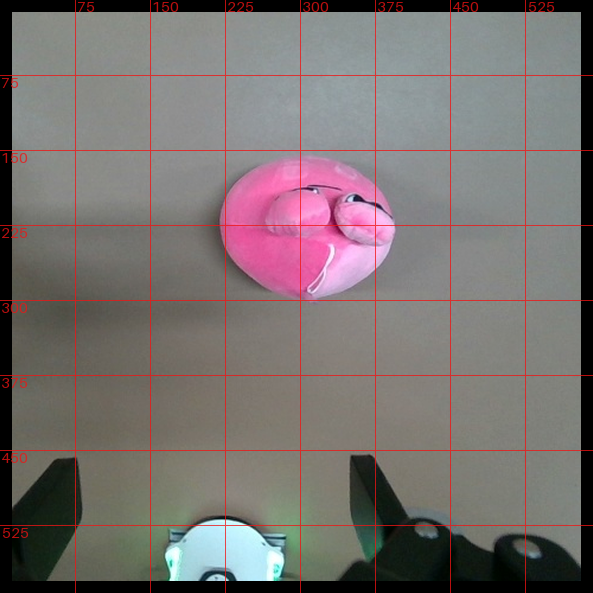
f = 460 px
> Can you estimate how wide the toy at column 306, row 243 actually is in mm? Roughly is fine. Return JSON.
{"estimate_mm": 164}
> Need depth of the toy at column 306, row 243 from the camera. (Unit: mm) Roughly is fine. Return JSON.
{"estimate_mm": 437}
